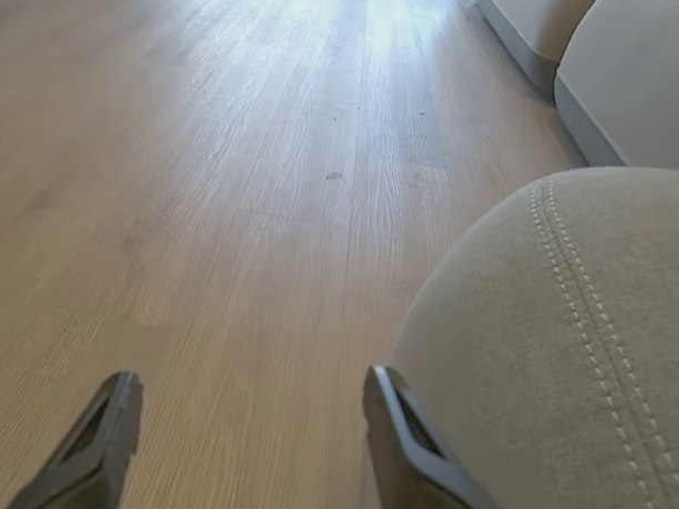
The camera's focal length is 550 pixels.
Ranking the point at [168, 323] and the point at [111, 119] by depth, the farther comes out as the point at [111, 119].
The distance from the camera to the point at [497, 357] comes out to 0.24 m.
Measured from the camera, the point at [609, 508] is 0.17 m away.
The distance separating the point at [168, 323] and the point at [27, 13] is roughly 1.25 m.
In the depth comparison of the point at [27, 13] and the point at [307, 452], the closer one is the point at [307, 452].
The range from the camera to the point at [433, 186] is 1.03 m.
